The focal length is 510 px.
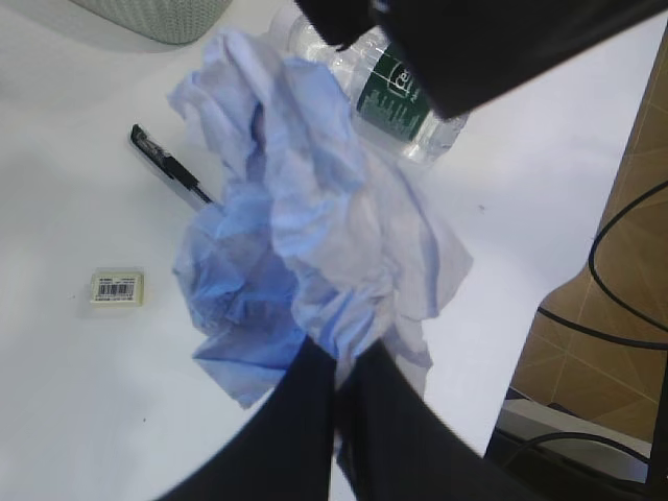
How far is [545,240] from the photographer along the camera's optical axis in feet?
1.428

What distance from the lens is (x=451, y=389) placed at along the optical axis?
1.242 feet

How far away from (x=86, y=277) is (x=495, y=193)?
0.329 m

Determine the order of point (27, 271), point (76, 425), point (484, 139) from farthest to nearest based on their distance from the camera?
point (484, 139) → point (27, 271) → point (76, 425)

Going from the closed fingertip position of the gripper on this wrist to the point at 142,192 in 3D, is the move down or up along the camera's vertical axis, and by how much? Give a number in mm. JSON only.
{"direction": "up", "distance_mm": 63}

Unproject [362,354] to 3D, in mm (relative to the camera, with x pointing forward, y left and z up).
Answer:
(103, -6, -24)

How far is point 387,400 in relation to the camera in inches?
3.42

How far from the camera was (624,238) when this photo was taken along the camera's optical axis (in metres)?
1.338

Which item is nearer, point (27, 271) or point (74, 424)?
point (74, 424)

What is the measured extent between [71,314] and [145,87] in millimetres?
190

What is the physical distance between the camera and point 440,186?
0.436 meters

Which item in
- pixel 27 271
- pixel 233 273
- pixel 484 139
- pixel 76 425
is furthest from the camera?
pixel 484 139

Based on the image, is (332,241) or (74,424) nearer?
(332,241)

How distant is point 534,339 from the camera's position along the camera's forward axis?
3.924ft

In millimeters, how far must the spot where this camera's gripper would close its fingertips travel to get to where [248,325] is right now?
27

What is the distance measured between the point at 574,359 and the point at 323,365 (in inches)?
49.63

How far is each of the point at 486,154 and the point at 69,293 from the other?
13.77 inches

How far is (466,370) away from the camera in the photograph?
38.6cm

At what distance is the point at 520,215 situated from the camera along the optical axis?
1.441ft

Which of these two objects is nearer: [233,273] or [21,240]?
[233,273]

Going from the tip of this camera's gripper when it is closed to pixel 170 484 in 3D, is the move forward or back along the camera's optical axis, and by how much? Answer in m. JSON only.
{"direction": "forward", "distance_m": 0.206}

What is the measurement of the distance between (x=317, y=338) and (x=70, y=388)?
0.975 feet

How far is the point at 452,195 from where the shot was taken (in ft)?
1.426

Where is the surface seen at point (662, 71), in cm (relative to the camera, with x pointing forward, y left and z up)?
(155.1, -98.2, 48.5)

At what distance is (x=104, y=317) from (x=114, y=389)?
0.049m

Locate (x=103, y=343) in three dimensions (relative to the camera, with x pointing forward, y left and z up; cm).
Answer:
(34.9, 15.6, -7.5)

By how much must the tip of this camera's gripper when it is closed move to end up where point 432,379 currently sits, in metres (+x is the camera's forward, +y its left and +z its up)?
(0.258, -0.070, -0.075)
